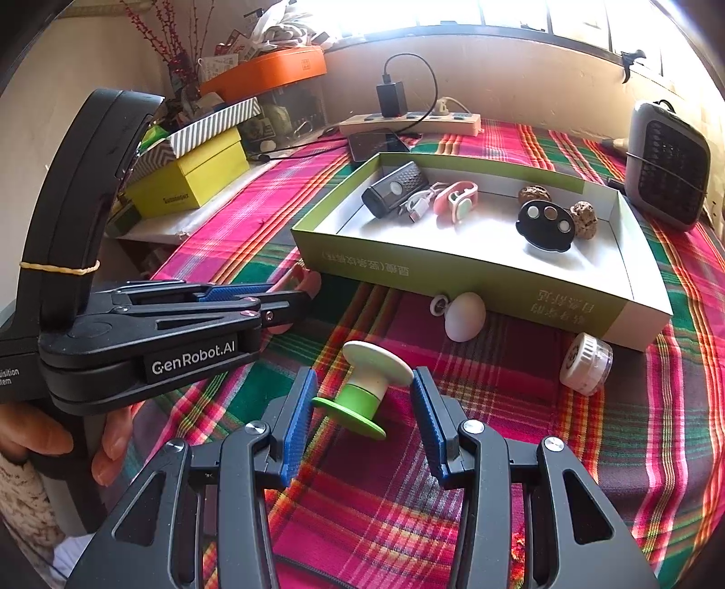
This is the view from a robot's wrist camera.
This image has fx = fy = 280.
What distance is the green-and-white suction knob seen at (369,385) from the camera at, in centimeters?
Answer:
~10.9 centimeters.
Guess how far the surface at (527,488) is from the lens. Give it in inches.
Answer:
~2.4 inches.
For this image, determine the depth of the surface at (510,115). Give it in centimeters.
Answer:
~41.4 centimeters.
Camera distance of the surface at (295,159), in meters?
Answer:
~0.407 meters.
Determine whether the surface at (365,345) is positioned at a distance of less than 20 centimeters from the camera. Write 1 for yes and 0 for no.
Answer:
1
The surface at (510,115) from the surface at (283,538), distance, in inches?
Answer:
~26.9 inches.
